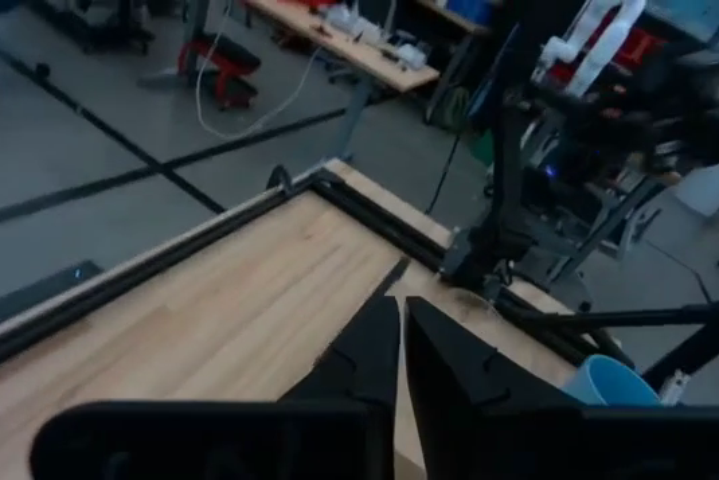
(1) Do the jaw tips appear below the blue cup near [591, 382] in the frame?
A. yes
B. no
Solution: B.
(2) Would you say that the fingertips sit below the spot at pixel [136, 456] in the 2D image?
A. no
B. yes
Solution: A.
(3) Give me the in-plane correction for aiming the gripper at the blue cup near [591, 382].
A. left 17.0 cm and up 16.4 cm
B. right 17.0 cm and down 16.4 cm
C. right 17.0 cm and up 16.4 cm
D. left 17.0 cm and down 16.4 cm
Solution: B.
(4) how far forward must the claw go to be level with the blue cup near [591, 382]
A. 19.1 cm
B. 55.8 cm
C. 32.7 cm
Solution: A.
